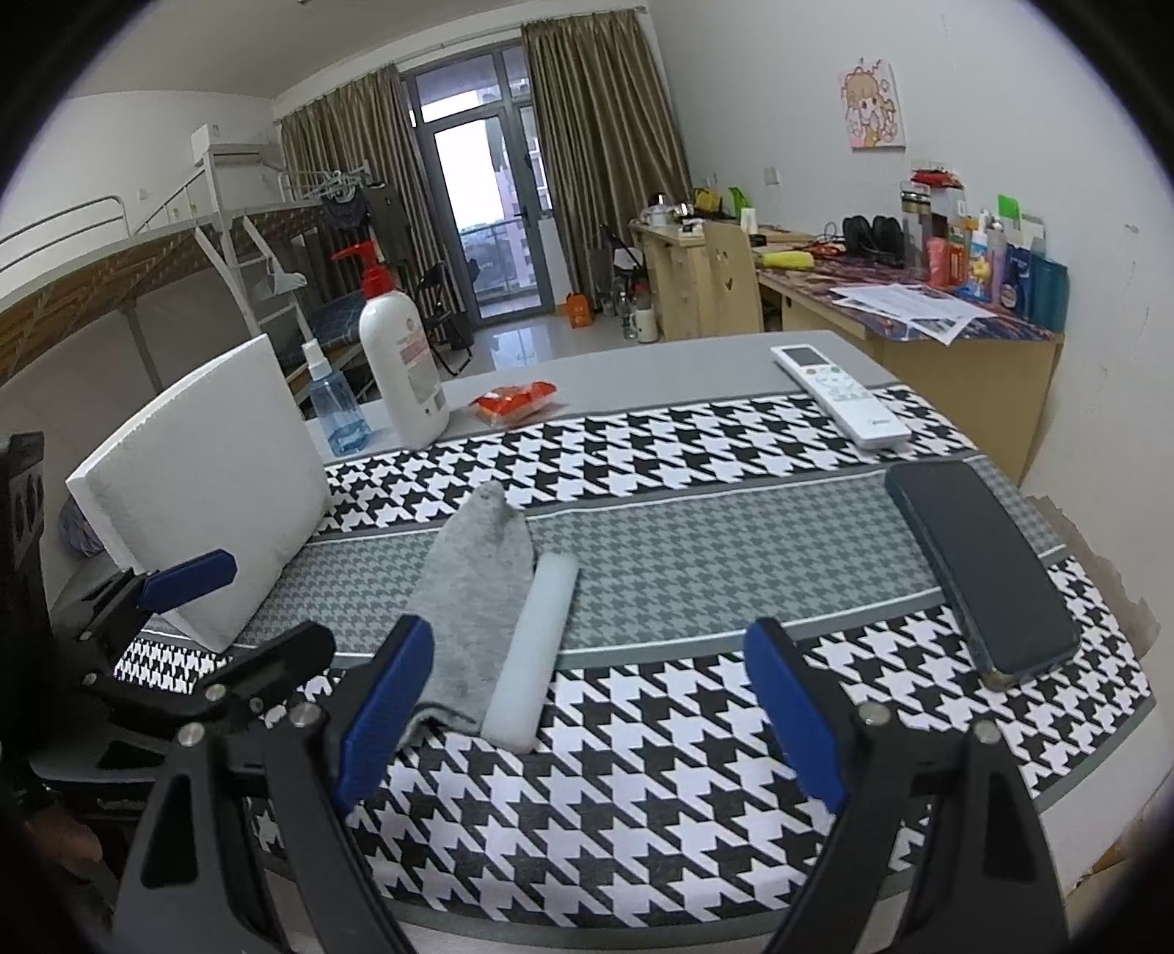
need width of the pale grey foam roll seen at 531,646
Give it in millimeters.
23 mm
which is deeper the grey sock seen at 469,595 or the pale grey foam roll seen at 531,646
the grey sock
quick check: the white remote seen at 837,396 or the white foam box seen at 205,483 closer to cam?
the white foam box
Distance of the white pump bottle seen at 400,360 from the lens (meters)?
0.349 m
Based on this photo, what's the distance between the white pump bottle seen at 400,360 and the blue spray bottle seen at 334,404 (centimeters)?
11.5 cm
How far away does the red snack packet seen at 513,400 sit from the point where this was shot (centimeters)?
38.5 cm
